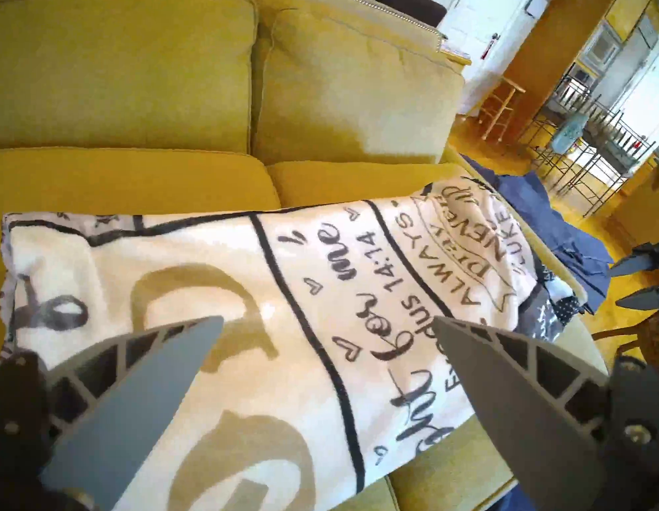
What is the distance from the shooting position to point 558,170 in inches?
136.47

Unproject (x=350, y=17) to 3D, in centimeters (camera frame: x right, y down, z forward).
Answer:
(5.0, -55.8, 68.5)

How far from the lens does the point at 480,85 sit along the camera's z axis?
320.3 centimetres

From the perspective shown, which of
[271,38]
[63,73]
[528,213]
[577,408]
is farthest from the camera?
[528,213]

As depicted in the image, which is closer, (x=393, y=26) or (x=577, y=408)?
(x=577, y=408)

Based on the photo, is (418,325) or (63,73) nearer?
(418,325)

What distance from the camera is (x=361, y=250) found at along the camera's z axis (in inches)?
16.85

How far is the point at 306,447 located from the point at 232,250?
0.209 meters

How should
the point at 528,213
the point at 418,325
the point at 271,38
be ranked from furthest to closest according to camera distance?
the point at 528,213 → the point at 271,38 → the point at 418,325

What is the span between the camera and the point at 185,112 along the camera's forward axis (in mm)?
546

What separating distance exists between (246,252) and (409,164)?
0.574 metres

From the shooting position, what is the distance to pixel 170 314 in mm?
275

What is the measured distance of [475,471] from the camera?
38.5cm

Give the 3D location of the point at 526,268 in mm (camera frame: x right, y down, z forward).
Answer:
(345, 26, 544)

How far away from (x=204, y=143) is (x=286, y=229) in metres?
0.333

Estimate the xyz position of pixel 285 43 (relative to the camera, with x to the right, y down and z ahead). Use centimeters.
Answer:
(-9.0, -43.0, 60.5)

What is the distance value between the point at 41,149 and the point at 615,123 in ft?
13.492

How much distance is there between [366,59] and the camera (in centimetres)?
68.8

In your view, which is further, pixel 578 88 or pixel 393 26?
pixel 578 88

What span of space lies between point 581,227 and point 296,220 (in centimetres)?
350.8

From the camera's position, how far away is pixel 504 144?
11.177 ft

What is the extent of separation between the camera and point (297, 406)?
0.274 meters

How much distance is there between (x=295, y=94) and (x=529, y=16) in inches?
139.16
